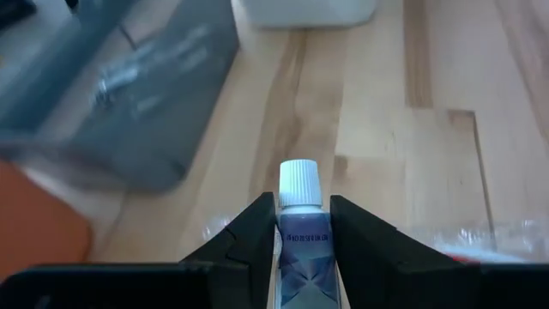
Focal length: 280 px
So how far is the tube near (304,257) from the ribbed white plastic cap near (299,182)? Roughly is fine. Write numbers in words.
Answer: three centimetres
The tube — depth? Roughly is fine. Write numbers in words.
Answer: nine centimetres
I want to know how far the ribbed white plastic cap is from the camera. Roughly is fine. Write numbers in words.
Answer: ten centimetres
